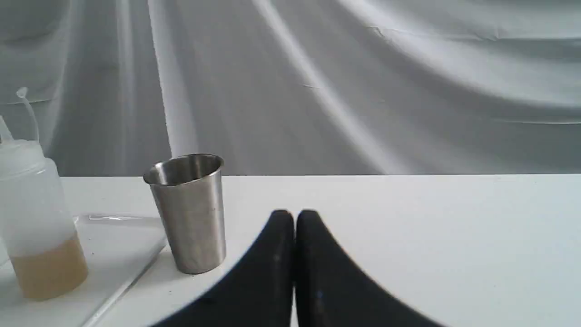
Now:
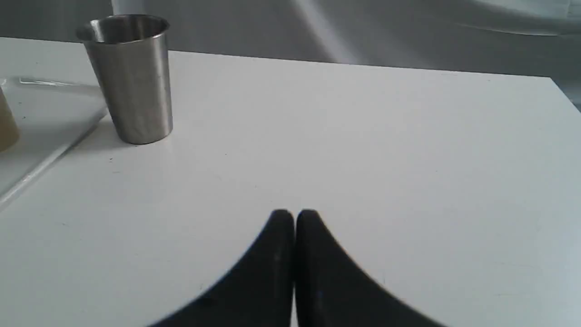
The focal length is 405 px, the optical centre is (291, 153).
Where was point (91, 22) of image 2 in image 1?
[156, 166]
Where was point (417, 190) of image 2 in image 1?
[481, 310]
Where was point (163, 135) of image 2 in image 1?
[218, 263]
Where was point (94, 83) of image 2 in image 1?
[156, 217]
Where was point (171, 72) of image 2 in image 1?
[223, 197]
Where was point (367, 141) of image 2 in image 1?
[419, 256]
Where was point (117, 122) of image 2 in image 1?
[176, 254]
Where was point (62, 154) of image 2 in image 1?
[126, 290]
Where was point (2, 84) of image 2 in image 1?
[75, 222]
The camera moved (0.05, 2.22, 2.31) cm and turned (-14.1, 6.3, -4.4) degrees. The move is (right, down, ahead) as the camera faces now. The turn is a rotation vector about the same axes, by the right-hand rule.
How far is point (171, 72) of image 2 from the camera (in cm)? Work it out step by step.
Same point in image 1: (223, 197)
Lens distortion: small
Without the rotation = (223, 197) rotated by (14.1, -6.3, 4.4) degrees = (176, 89)
Parallax in y = 89 − 72 = 17 px
Pixels from centre = 89 − 153 = -64 px
Depth = (focal length × move down − pixels from centre × move ahead) ÷ parallax = (405 × 2.22 − (-64) × 2.31) ÷ 17 = (899.1 − (-147.84)) ÷ 17 = 1046.94 ÷ 17 = 61.6 cm
